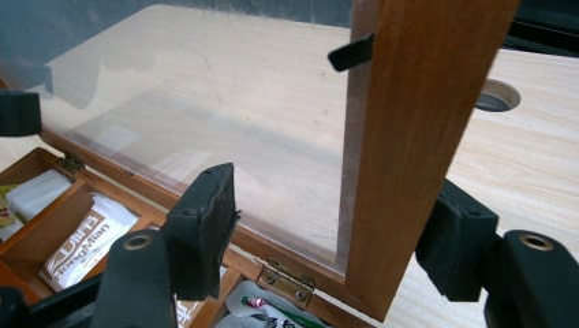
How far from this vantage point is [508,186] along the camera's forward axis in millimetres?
208

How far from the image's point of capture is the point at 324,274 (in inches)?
4.80

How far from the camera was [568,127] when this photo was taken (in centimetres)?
23.5

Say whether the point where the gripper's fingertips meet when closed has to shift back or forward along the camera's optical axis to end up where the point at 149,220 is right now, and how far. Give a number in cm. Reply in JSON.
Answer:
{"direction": "forward", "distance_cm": 5.0}

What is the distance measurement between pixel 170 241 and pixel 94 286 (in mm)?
17

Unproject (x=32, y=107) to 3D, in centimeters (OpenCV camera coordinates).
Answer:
(-13.2, -2.9, 15.2)

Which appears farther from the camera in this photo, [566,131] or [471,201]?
[566,131]

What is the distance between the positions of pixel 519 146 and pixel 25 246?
34.2 centimetres

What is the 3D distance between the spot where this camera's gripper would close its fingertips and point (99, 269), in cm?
11.5

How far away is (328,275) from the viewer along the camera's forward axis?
4.69 inches

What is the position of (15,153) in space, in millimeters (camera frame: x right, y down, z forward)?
(-277, -10, 299)

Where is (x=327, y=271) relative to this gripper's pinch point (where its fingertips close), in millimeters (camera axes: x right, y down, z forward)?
(6, 37, 7)

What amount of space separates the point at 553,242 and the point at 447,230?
0.02 m

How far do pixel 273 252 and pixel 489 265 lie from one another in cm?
8.9

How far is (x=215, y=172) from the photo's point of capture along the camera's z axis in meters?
0.09

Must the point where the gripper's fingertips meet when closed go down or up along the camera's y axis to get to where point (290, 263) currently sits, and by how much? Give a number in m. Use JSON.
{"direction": "down", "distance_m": 0.038}

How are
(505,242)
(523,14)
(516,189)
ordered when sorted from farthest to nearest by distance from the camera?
(523,14) > (516,189) > (505,242)

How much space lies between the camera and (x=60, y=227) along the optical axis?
0.18 m

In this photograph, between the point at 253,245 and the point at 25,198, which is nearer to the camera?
the point at 253,245

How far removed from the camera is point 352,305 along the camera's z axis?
0.12 meters

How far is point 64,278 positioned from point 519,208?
28.3 cm

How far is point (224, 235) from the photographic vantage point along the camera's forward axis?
84mm

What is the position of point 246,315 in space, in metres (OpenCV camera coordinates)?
(-0.019, 0.066, 0.129)

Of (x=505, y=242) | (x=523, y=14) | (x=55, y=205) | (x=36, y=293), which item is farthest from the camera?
(x=523, y=14)

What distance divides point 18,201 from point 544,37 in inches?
40.97

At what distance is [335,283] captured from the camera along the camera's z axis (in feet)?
0.38

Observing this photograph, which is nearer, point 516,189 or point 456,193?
point 456,193
